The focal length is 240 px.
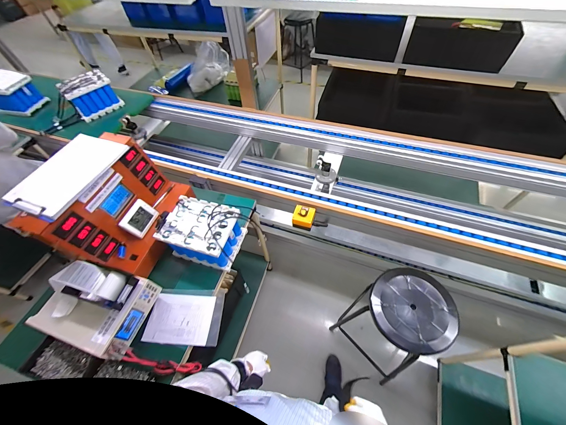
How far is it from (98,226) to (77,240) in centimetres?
6.5

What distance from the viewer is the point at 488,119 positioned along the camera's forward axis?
1.157 metres

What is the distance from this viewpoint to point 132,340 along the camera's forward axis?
69.6 cm

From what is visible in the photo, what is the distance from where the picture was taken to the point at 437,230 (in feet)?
2.947

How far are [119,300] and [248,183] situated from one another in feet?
2.073

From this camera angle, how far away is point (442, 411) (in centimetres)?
104.0

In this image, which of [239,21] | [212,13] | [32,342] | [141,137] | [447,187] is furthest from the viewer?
[447,187]

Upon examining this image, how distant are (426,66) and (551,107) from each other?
59.7cm

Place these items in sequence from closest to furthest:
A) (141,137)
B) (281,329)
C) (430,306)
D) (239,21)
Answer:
(430,306) < (239,21) < (141,137) < (281,329)

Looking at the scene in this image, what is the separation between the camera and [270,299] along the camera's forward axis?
67.03 inches

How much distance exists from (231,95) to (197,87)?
286mm

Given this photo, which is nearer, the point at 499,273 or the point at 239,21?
the point at 239,21

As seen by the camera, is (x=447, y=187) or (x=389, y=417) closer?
(x=389, y=417)

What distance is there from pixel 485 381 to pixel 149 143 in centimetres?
216.6

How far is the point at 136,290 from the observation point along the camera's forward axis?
2.284 feet

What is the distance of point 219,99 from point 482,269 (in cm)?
204.4

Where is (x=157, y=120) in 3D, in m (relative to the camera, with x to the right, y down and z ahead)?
(-0.782, -0.572, 1.502)

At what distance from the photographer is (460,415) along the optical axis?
38.79 inches

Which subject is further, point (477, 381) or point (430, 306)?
point (477, 381)

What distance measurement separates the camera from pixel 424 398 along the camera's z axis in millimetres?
1247

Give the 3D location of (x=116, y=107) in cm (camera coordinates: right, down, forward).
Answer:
(-96.1, -60.7, 138.7)

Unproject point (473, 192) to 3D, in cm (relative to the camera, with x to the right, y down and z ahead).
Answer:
(145.0, -15.5, 183.3)

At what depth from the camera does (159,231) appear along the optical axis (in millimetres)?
794
